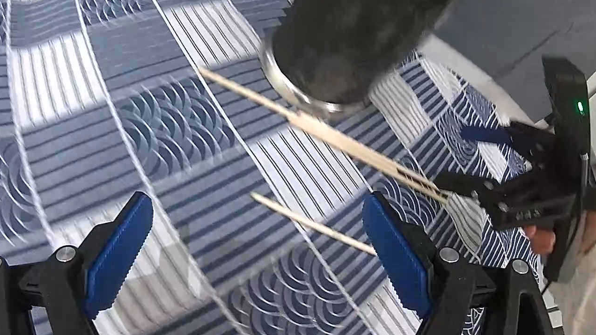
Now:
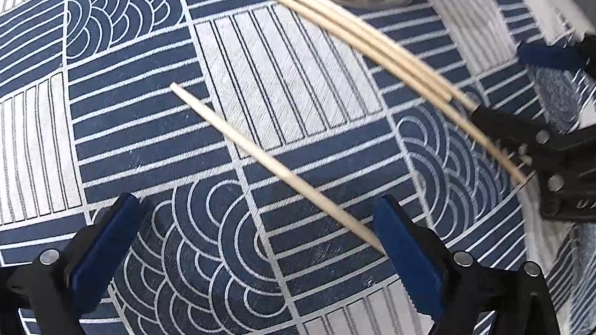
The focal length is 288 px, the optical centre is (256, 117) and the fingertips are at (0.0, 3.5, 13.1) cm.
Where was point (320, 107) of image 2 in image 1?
[336, 191]
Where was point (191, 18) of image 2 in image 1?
[245, 144]
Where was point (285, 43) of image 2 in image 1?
[307, 154]
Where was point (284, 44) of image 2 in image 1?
[307, 155]
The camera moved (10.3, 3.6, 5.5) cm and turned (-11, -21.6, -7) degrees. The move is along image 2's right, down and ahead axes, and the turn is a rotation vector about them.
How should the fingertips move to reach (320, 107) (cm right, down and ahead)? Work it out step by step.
In image 1: (336, 191)
Lens distortion: small
With the camera's turn undone = (336, 191) rotated by (11, 21.6, 7) degrees = (459, 160)
Parallax in x = 459 - 320 = 139 px
Pixels from centre = 459 - 256 = 203 px
Depth = (focal length · move right - pixels from centre · move ahead) / parallax = (288 · 10.3 - 203 · 5.5) / 139 = (2966.4 - 1116.5) / 139 = 1849.9 / 139 = 13.3 cm
Right of the camera = (x - centre x) · depth / focal length = (320 - 256) · 13.3 / 288 = 3.0 cm
Down from the camera = (y - centre y) · depth / focal length = (107 - 117) · 13.3 / 288 = -0.5 cm
From the fingertips = (right, down, depth) - fingertips = (3.0, -0.5, 13.3) - (0.0, 3.5, 13.1) = (3.0, -4.0, 0.2) cm
If I closed now, would that point be between the fingertips? no
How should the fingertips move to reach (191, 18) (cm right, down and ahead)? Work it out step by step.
In image 1: (245, 144)
Lens distortion: small
With the camera's turn undone = (245, 144) rotated by (11, 21.6, 7) degrees = (358, 93)
Parallax in x = 358 - 191 = 167 px
Pixels from centre = 358 - 256 = 102 px
Depth = (focal length · move right - pixels from centre · move ahead) / parallax = (288 · 10.3 - 102 · 5.5) / 167 = (2966.4 - 561) / 167 = 2405.4 / 167 = 14.4 cm
Right of the camera ≈ -3.5 cm
Down from the camera ≈ -5.3 cm
From the fingertips = (right, down, depth) - fingertips = (-3.5, -5.3, 14.4) - (0.0, 3.5, 13.1) = (-3.5, -8.8, 1.3) cm
If I closed now, would that point be between the fingertips? no
